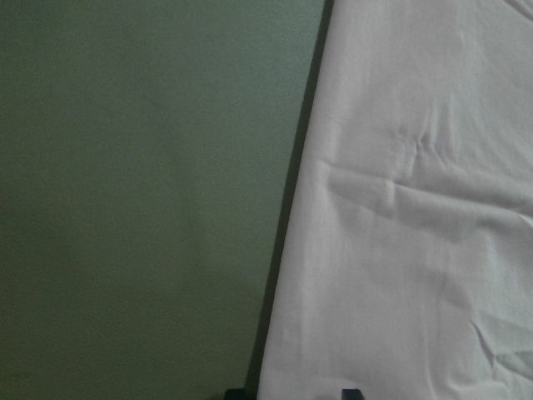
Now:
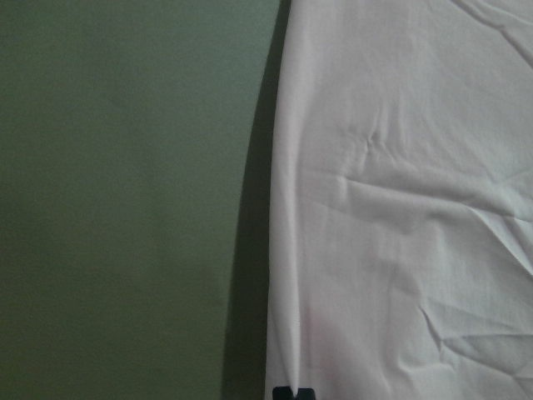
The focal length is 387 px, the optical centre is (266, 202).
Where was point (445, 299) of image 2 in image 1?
[496, 312]
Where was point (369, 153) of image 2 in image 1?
[418, 156]
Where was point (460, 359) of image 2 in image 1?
[514, 377]
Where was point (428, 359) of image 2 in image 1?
[480, 377]
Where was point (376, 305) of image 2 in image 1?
[425, 318]
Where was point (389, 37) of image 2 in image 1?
[436, 35]
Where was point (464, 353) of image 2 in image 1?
[517, 371]
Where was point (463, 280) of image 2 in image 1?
[515, 292]
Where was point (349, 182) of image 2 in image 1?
[397, 187]
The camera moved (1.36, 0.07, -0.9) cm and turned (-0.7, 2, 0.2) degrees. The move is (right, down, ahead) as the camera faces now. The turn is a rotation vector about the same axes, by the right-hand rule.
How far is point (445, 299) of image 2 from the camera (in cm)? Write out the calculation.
Same point in image 1: (496, 312)
Lens distortion: small
Without the rotation = (496, 312) rotated by (0.7, -2, -0.2) degrees = (478, 304)
Shift in x = 478 - 445 = 33 px
Pixels from centre = 478 - 266 = 212 px
Depth = (focal length * move right - pixels from centre * move ahead) / shift = (387 * 1.36 - 212 * (-0.9)) / 33 = (526.32 - (-190.8)) / 33 = 717.12 / 33 = 21.7 cm
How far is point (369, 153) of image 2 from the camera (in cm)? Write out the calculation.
Same point in image 1: (418, 156)
Lens distortion: small
Without the rotation = (418, 156) rotated by (0.7, -2, -0.2) degrees = (403, 151)
Shift in x = 403 - 369 = 34 px
Pixels from centre = 403 - 266 = 137 px
Depth = (focal length * move right - pixels from centre * move ahead) / shift = (387 * 1.36 - 137 * (-0.9)) / 34 = (526.32 - (-123.3)) / 34 = 649.62 / 34 = 19.1 cm
